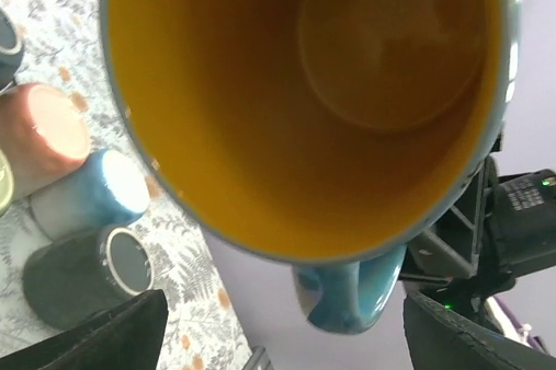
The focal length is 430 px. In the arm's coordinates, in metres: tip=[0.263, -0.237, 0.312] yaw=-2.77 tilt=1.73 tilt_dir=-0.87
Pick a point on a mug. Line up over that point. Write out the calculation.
Mug: at (314, 118)
Where the gripper would land: (283, 301)
Gap right in the image ≈ -0.045 m, ignoring height (the point only appears right of the landing spot because of the viewpoint)
Gap up in the image ≈ 0.029 m
Image right, in the arm's axes = (cos(yaw), sin(yaw)) = (cos(-2.77), sin(-2.77)) = (-0.932, -0.363)
Image up, in the arm's axes = (-sin(yaw), cos(yaw)) = (0.363, -0.932)
Move = gap right * image right + gap up * image up = -0.045 * (-0.932, -0.363) + 0.029 * (0.363, -0.932) = (0.052, -0.011) m
Goal = tip + move = (0.263, -0.237) + (0.052, -0.011) = (0.315, -0.248) m
Length of the move = sqrt(0.052^2 + (-0.011)^2) = 0.053 m
Lined up before the move (within 0.02 m)? 0.053 >= 0.02, so no
